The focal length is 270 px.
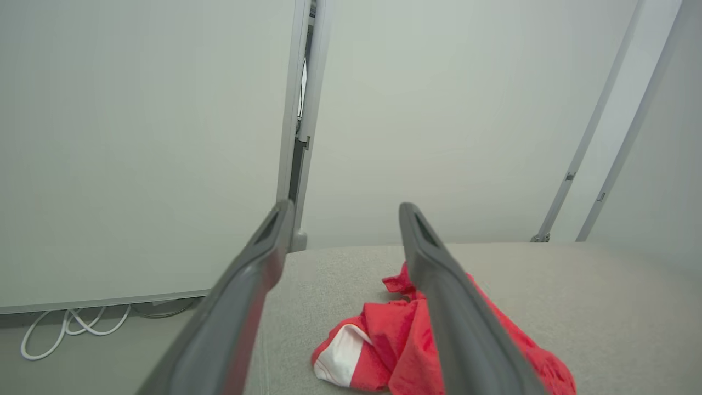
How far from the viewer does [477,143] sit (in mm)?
831

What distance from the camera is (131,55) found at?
0.46 meters

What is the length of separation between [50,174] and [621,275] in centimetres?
114.9

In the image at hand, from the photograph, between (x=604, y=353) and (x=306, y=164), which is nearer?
(x=604, y=353)

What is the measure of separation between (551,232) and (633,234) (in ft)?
1.00

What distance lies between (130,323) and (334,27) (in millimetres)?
847

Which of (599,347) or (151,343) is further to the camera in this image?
(151,343)

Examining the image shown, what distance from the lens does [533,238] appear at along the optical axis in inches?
46.03

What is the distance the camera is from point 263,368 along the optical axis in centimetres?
27.1

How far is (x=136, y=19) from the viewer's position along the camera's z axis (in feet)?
1.44

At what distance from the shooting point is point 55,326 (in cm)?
58.5

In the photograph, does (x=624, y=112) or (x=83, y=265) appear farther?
(x=624, y=112)

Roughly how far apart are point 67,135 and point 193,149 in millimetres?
209

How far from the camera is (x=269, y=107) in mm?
576

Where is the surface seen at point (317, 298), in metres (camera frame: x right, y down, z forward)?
(-0.041, 0.133, 0.346)

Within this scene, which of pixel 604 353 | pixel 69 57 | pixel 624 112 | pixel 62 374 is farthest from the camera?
pixel 624 112

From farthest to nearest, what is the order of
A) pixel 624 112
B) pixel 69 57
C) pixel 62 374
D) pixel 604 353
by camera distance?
pixel 624 112 > pixel 62 374 > pixel 69 57 > pixel 604 353

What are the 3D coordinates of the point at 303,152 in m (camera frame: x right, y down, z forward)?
(-0.109, -0.103, 0.645)

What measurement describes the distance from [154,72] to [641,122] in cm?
142.2

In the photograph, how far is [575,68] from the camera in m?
0.86

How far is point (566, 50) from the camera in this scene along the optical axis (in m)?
0.81

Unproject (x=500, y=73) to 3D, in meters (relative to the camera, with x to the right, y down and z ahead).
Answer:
(0.437, -0.352, 0.757)

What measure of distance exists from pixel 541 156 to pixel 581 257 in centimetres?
50.1
